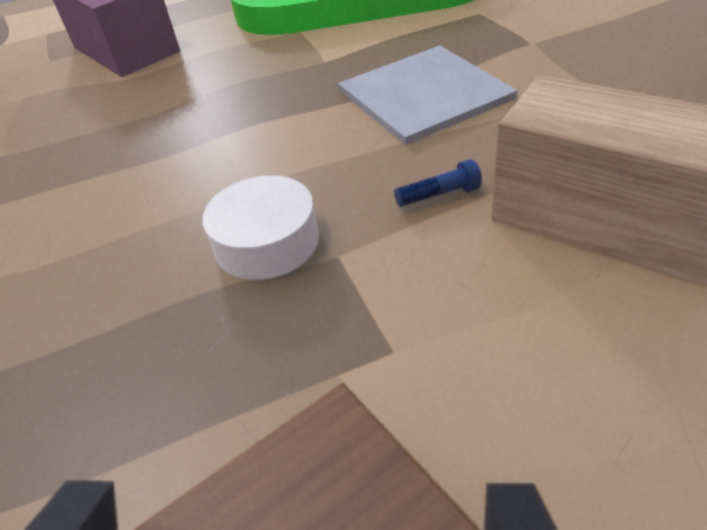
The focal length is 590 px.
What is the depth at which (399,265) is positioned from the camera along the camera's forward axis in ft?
0.70

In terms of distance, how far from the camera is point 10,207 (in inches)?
10.43

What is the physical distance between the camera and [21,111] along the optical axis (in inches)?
13.01

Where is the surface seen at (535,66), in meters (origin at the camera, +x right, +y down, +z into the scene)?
(0.094, -0.102, 0.305)

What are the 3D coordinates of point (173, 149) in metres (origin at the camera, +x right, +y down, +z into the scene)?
(-0.087, -0.056, 0.285)

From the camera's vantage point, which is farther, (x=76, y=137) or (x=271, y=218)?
(x=76, y=137)

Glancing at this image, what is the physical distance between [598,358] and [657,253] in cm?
4.4

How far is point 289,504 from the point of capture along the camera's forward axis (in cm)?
12.9

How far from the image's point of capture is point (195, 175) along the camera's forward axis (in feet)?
0.88

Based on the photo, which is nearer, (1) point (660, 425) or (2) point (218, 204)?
(1) point (660, 425)

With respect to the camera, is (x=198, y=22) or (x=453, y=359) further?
(x=198, y=22)

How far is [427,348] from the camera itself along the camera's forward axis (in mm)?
186

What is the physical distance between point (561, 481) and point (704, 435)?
1.63 inches

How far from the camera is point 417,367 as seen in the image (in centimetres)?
18.1

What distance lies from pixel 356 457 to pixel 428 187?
0.408 feet

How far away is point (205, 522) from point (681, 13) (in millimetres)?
355

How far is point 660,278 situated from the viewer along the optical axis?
196 mm
